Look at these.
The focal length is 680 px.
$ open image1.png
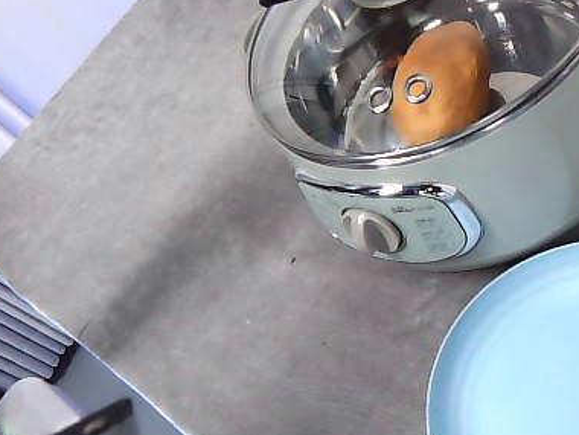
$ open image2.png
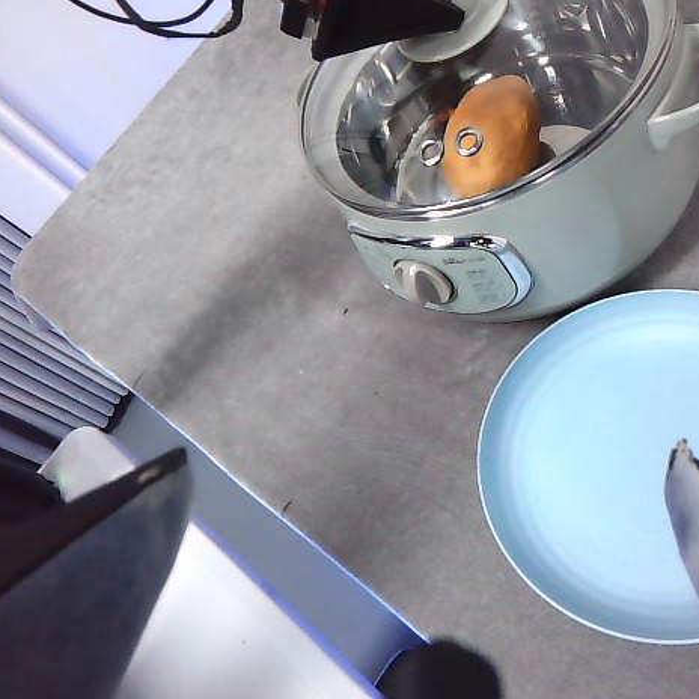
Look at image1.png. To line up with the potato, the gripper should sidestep right.
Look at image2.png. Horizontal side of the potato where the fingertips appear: left
